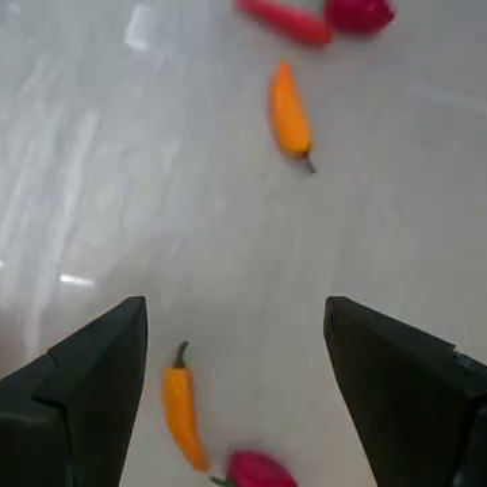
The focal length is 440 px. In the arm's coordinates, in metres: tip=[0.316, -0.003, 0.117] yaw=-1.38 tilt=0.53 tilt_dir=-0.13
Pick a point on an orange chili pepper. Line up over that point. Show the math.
Orange chili pepper: at (183, 414)
Where the gripper would land: (175, 320)
Offset right in the picture ≈ 0.002 m
Offset up in the picture ≈ -0.045 m
Picture right, in the arm's axes = (cos(yaw), sin(yaw)) = (cos(-1.38), sin(-1.38)) = (0.190, -0.982)
Picture up, in the arm's axes = (-sin(yaw), cos(yaw)) = (0.982, 0.190)
Move = offset right × picture right + offset up × picture up = 0.002 × (0.190, -0.982) + (-0.045) × (0.982, 0.190) = (-0.044, -0.011) m
Target = tip + move = (0.316, -0.003) + (-0.044, -0.011) = (0.272, -0.014) m
Length of the move = √((-0.044)² + (-0.011)²) = 0.045 m
Already lined up (within 0.02 m)? 0.045 ≥ 0.02, so no
